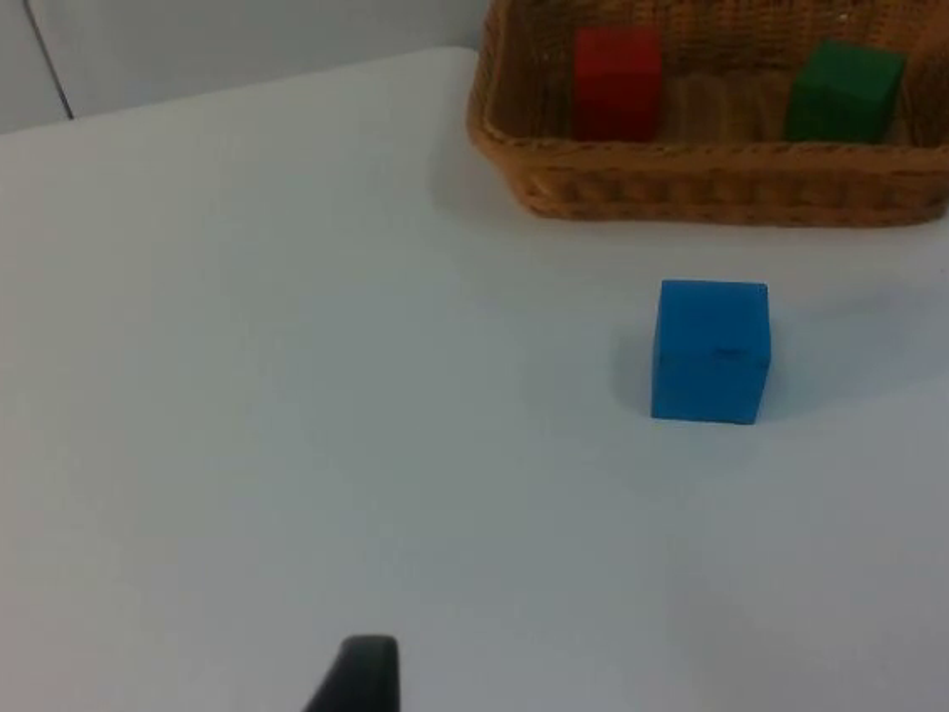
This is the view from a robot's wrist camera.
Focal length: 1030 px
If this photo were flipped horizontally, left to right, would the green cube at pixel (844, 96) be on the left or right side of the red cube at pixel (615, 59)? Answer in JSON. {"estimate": "left"}
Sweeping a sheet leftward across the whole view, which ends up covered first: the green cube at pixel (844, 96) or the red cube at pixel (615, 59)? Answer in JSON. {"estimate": "the green cube"}
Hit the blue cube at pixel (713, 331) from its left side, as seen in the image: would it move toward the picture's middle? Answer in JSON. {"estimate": "no"}
